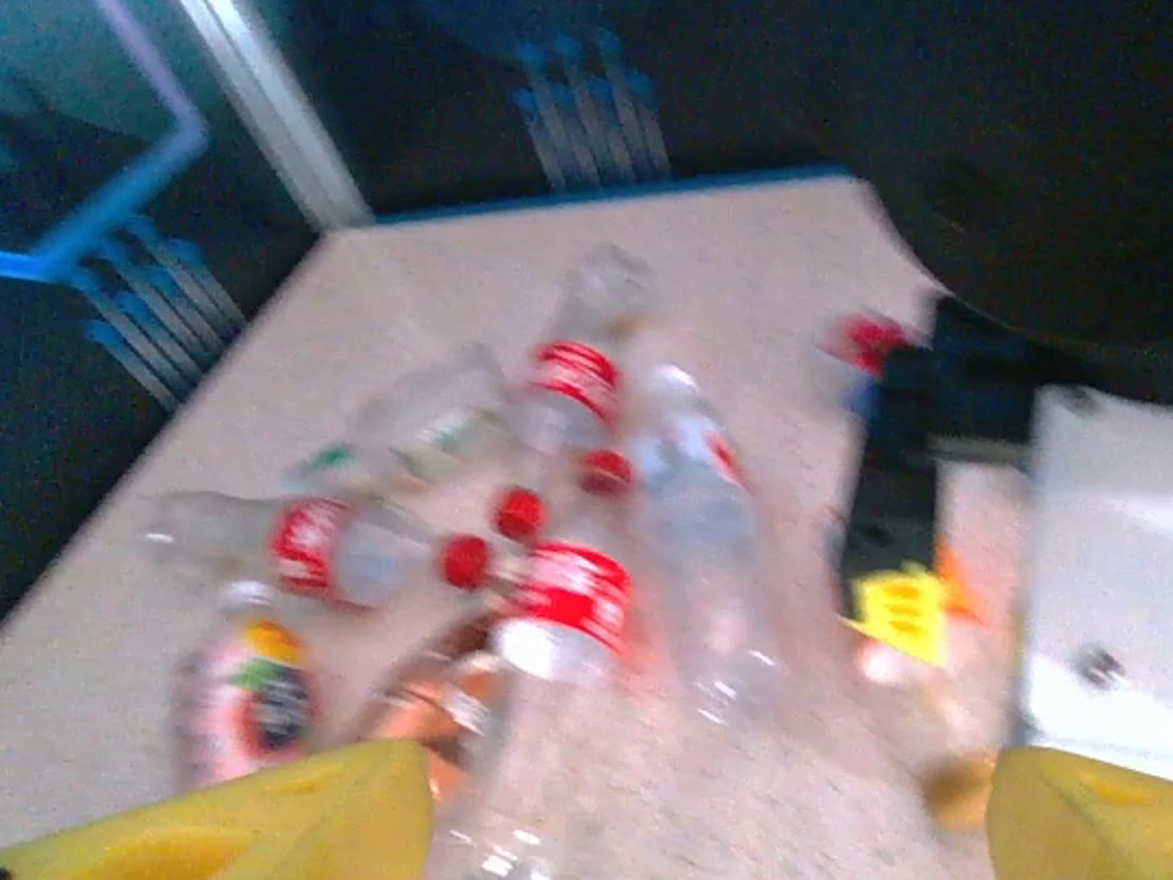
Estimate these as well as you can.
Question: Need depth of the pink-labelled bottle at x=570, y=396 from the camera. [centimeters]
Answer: 51.8cm.

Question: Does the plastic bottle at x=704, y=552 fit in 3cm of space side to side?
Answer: Nope.

